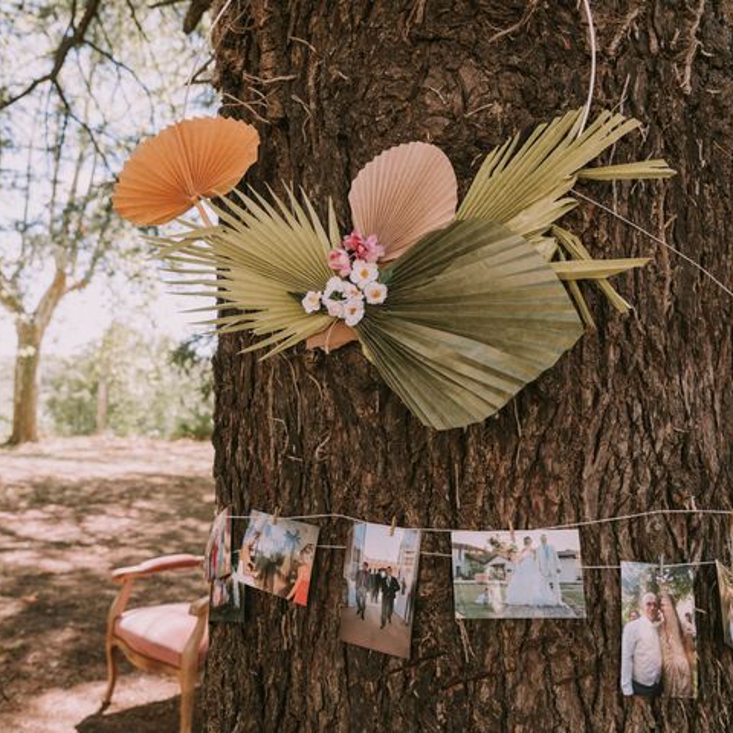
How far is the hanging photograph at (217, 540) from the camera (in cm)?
120.2
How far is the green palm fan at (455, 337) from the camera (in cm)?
92.3
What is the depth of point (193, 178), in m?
1.078
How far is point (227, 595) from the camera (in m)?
1.154
